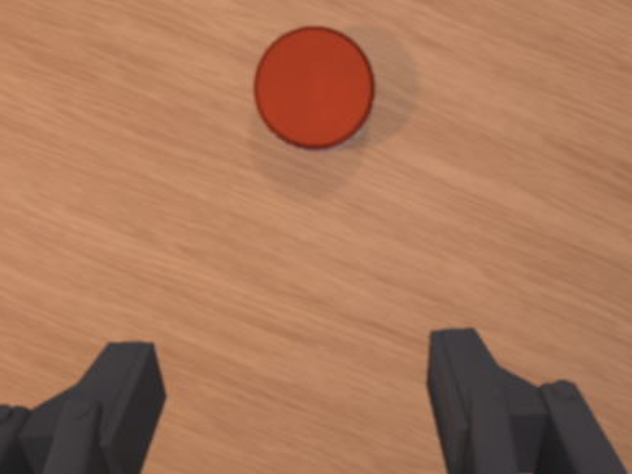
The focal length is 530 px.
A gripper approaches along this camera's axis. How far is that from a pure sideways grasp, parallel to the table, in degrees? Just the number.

83

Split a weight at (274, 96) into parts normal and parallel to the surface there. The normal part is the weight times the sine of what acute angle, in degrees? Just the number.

90

